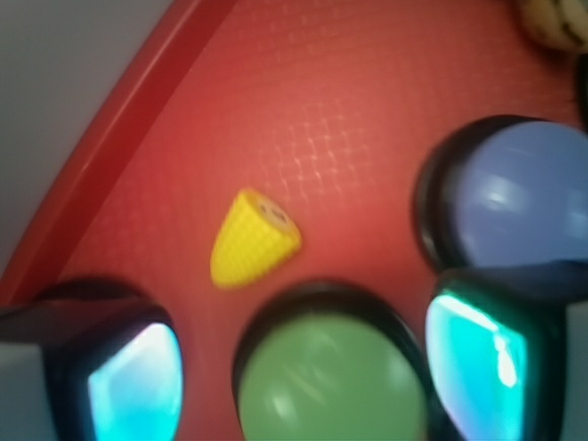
The width across the corn seen at <252, 239> works out to 3 centimeters.
In camera coordinates, the corn seen at <252, 239> has a depth of 14 centimeters.
The depth of the green button seen at <333, 381> is 12 centimeters.
